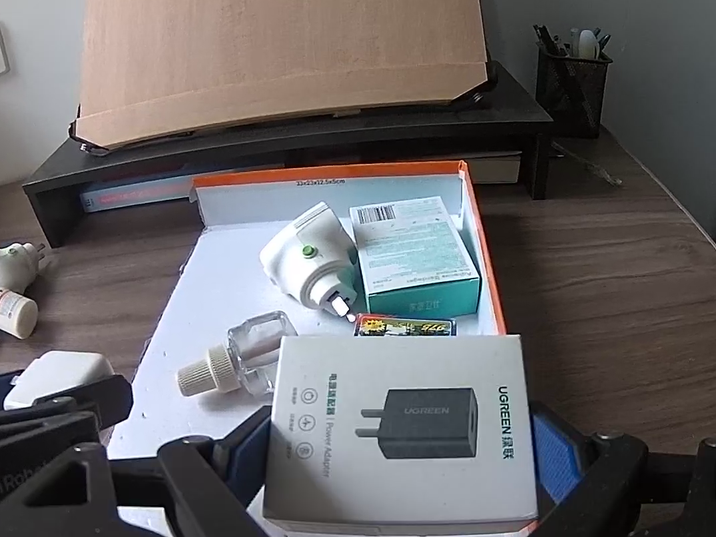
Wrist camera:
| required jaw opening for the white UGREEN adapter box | 6.7 centimeters. |
